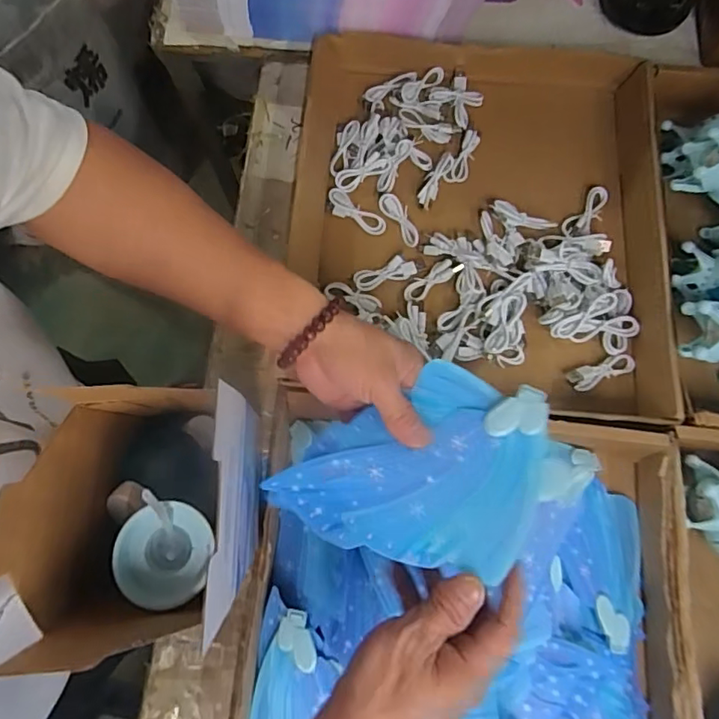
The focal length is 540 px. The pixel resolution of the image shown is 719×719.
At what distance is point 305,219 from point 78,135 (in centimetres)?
29.4

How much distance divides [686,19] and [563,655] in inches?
26.83

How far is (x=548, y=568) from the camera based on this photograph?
1.594 ft

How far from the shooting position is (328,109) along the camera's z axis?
0.58 meters

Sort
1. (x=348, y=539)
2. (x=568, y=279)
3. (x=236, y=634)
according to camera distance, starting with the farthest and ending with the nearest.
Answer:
(x=568, y=279) > (x=236, y=634) > (x=348, y=539)

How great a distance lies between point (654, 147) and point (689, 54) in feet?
0.62

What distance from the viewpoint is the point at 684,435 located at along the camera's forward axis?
512 millimetres

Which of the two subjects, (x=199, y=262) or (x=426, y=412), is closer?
(x=199, y=262)

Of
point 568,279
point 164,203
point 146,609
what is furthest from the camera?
point 568,279

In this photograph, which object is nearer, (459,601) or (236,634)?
(459,601)

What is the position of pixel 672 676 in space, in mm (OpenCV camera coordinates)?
(244, 242, 484)

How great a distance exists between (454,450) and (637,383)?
0.29 m

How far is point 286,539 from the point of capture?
0.50 m

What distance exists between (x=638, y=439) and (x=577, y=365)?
9.0 centimetres

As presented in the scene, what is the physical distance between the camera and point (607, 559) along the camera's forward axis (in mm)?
522

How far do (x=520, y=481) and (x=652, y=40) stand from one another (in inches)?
23.34

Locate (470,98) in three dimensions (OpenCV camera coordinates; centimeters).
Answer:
(12.6, -30.2, 58.5)

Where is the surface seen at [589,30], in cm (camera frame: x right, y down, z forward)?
(28.4, -41.1, 63.1)

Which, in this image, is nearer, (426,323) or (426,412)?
(426,412)

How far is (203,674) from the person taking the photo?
0.49 metres

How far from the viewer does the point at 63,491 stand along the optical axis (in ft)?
0.89

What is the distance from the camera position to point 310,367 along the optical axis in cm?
38.5

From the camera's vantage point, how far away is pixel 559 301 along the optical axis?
533 mm
